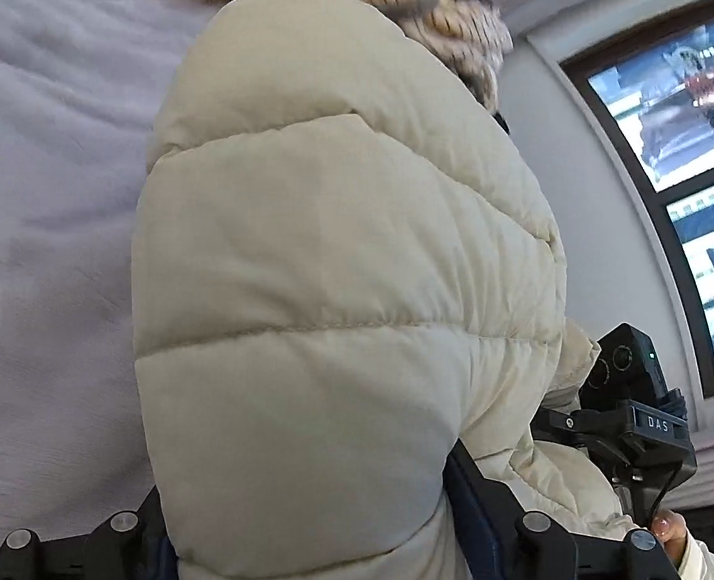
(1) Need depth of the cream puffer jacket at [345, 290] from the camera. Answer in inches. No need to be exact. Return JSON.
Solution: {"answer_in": 3}
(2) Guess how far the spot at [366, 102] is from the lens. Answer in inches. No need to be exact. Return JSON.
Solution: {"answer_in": 4}
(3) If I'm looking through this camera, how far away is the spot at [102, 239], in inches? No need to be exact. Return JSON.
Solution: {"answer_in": 7}
